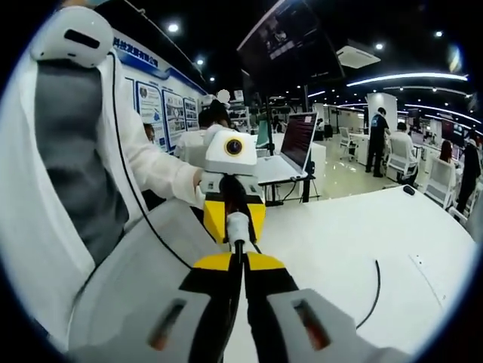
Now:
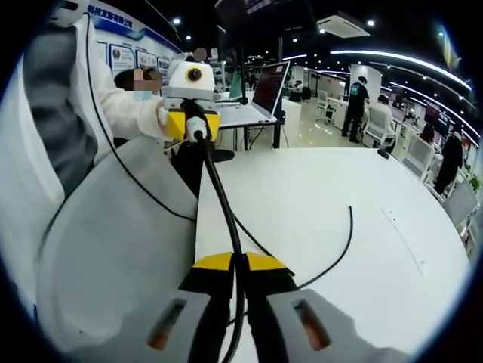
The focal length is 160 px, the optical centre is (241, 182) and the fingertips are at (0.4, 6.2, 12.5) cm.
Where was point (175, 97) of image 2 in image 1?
[213, 172]
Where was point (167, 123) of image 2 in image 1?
[204, 211]
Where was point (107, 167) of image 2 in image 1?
[139, 235]
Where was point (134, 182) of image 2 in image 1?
[168, 251]
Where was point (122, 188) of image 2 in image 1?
[155, 257]
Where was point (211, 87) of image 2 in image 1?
[252, 160]
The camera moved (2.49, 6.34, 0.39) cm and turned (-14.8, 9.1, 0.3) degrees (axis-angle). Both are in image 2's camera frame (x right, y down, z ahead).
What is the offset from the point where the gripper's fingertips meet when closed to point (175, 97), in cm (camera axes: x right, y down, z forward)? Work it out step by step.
In image 1: (213, 172)
Lens distortion: too large to triangulate
Depth by eye ≈ 21.4 cm
Right of the camera ≈ -10.5 cm
Down from the camera ≈ -13.6 cm
Offset = (right, down, depth) - fingertips = (-10.5, -13.6, 21.4) - (0.4, 6.2, 12.5) = (-10.9, -19.8, 8.9) cm
If I closed now, would that point be between the fingertips? no
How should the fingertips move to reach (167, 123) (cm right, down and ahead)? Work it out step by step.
In image 1: (204, 211)
Lens distortion: too large to triangulate
Depth by eye ≈ 18.4 cm
Right of the camera ≈ -9.6 cm
Down from the camera ≈ -7.8 cm
Offset = (right, down, depth) - fingertips = (-9.6, -7.8, 18.4) - (0.4, 6.2, 12.5) = (-10.0, -14.0, 5.9) cm
If I closed now, would that point be between the fingertips? no
